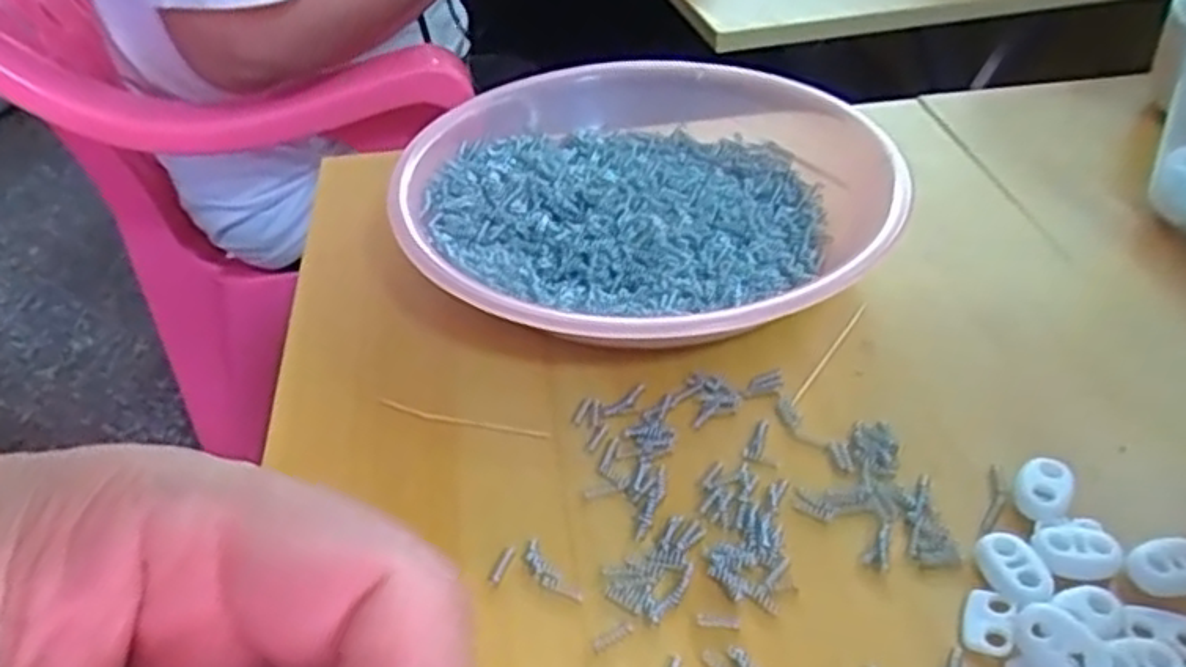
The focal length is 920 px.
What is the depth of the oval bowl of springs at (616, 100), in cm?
36.4
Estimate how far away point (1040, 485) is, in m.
0.258
